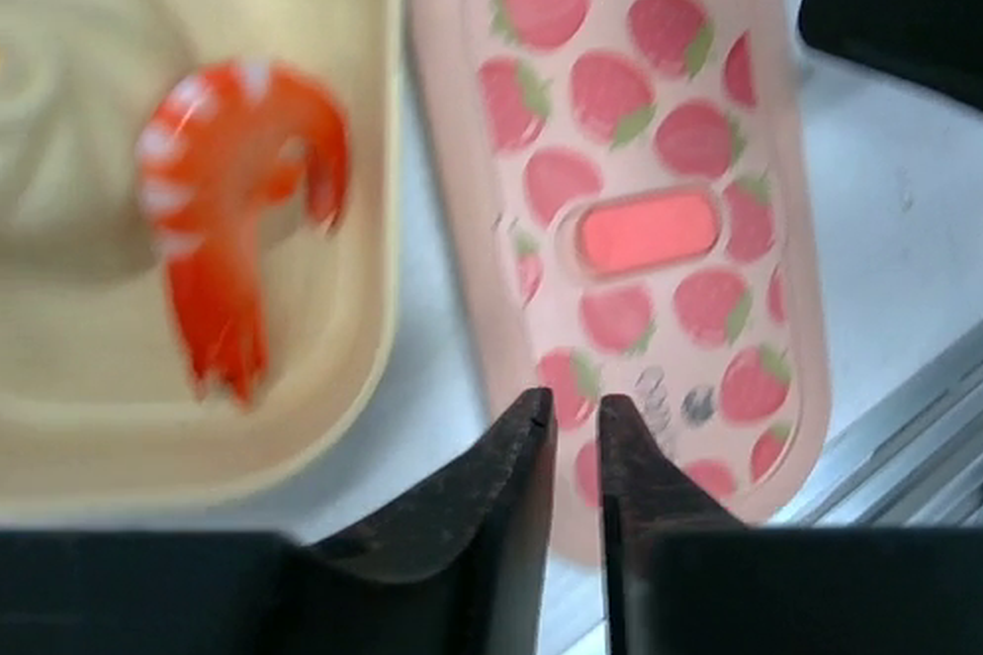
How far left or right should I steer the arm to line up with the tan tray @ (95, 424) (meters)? Roughly 0.109 meters left.
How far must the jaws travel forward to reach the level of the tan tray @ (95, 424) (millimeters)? About 10 millimeters along the axis.
